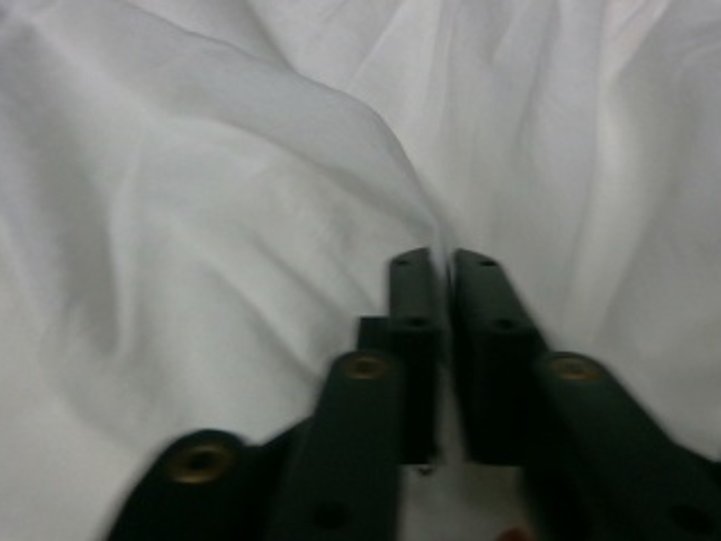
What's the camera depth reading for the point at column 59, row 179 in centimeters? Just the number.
19.2

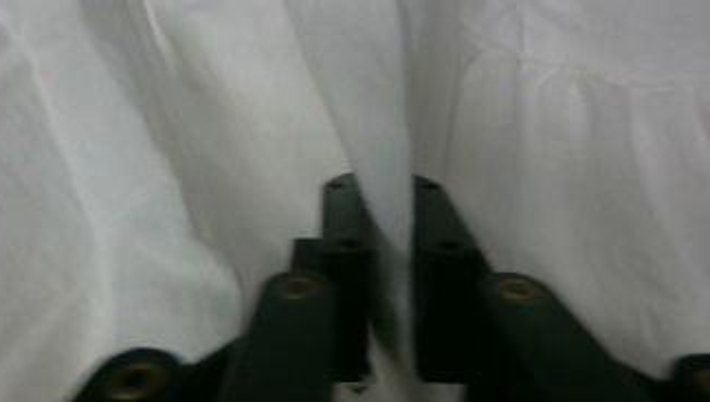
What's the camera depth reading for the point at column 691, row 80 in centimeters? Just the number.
15.5

